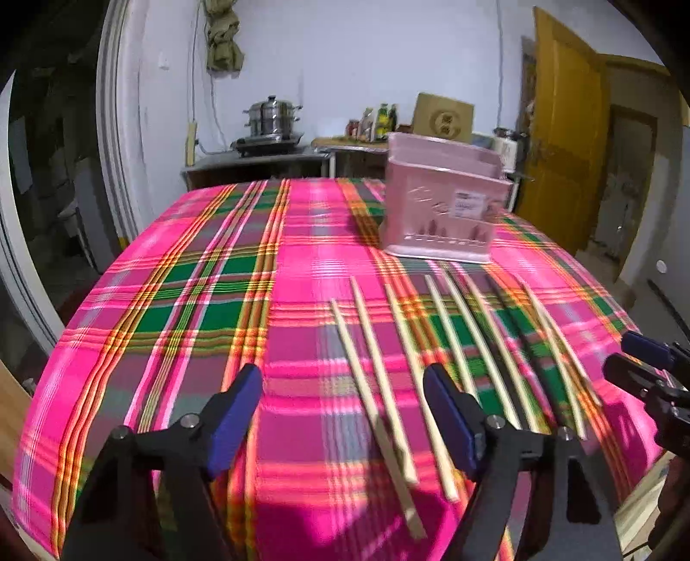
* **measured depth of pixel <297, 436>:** 13.7 cm.
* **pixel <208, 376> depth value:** 16.4 cm.
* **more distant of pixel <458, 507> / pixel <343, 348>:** Pixel <343, 348>.
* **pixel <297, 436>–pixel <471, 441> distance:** 10.3 cm.
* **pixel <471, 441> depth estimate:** 6.4 cm.
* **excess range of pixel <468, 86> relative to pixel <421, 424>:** 98.2 cm.
